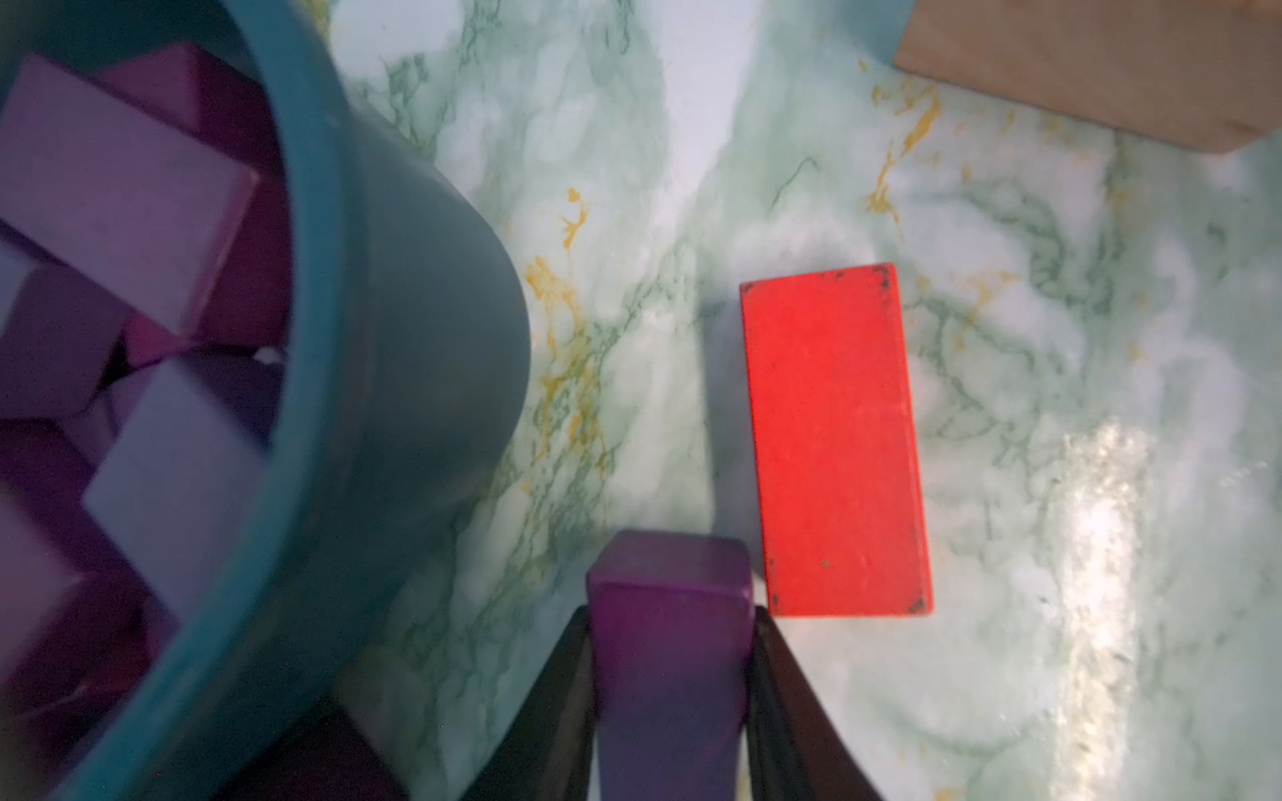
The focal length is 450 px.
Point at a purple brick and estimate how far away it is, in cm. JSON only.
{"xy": [670, 585], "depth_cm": 7.9}
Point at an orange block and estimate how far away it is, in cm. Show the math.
Location: (843, 521)
Edge pixels: (756, 455), (915, 438)
Apparent size = √((915 - 756)² + (455 - 438)²) = 160 px
Actual size ≈ 2.8 cm
Depth = focal length × actual size / apparent size = 450 × 2.8 / 160 = 7.9 cm
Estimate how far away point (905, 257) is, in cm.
9.5
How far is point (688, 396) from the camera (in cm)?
10.2
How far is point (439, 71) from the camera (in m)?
0.116
